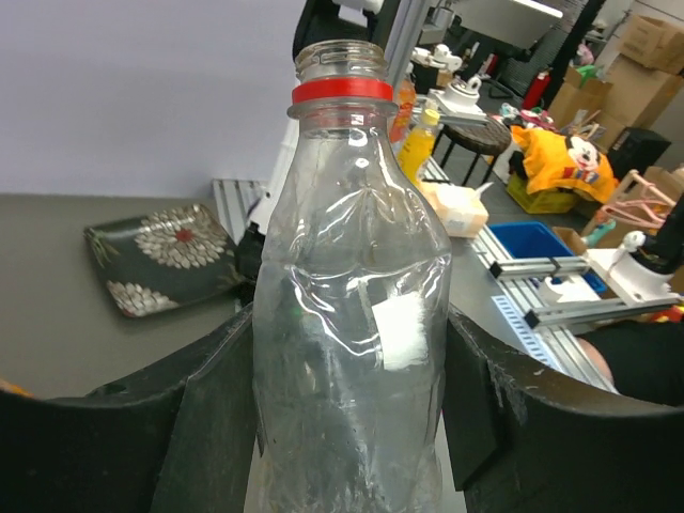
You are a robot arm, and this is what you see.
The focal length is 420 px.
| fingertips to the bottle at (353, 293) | 1.9 in |
